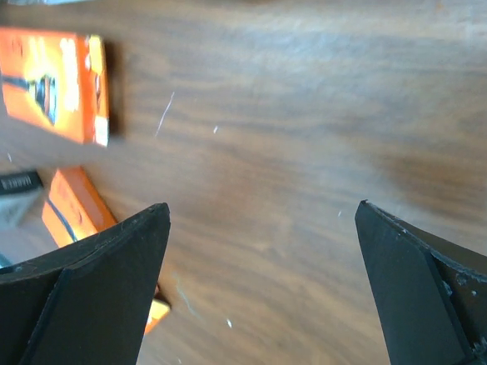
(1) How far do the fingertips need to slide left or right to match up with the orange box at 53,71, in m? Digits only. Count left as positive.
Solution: 0.210
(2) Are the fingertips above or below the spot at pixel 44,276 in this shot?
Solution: above
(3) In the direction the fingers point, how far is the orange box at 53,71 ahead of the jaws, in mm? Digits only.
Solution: 201
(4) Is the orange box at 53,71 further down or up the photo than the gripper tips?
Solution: up
